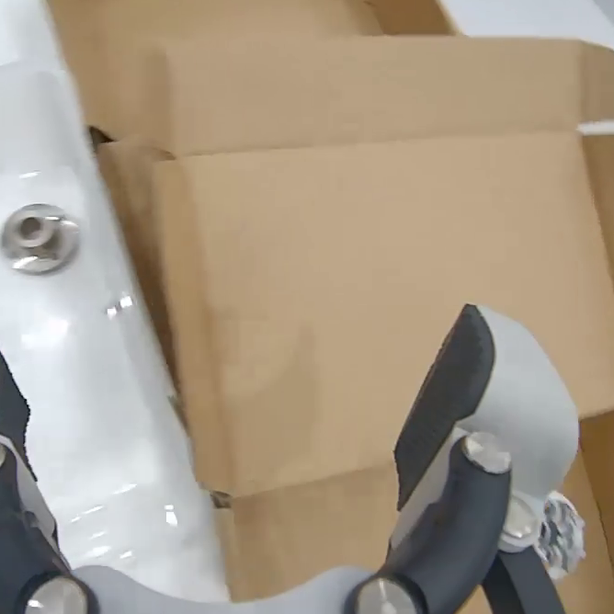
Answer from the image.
### So how far away from us is the small metal flange at [39, 238] in this picture (centimetres)? Format: JSON
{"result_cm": 32.1}

### How wide does the hand have to open to take the small metal flange at [39, 238] (centimetres)? Format: JSON
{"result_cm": 5.5}

